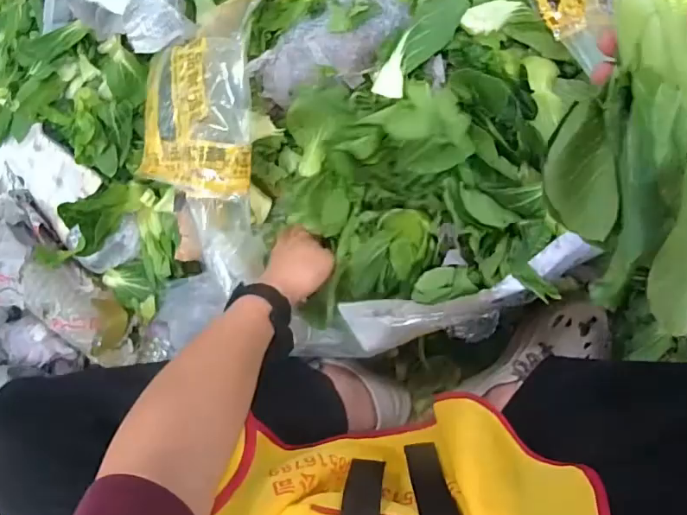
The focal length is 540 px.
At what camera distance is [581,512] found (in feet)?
1.089

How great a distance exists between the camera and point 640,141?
18.7cm

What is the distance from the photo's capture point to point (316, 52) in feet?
1.877

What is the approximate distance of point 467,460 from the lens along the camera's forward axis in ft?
1.349

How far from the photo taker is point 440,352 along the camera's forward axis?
704 mm

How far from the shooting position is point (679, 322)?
189 mm

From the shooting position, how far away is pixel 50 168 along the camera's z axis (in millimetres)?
693

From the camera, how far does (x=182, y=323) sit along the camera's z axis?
0.613 metres

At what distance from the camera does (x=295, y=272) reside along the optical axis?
0.560 metres
